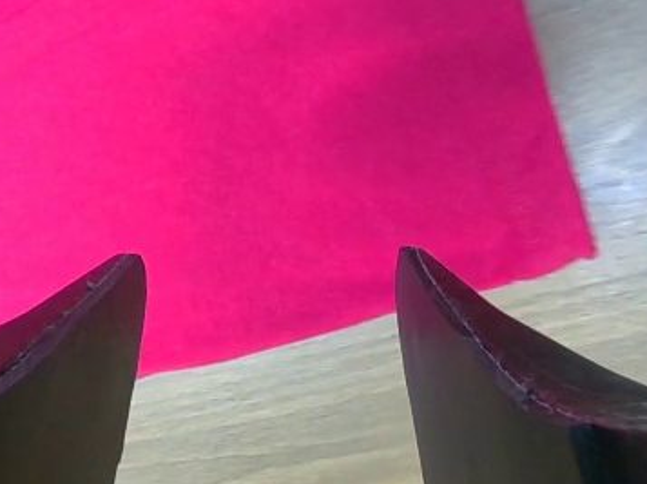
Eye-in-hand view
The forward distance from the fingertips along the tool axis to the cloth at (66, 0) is 0.098 meters.
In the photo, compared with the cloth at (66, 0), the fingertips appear lower.
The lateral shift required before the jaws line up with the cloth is 0.063 meters to the left.
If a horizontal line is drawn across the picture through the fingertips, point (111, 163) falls above it.
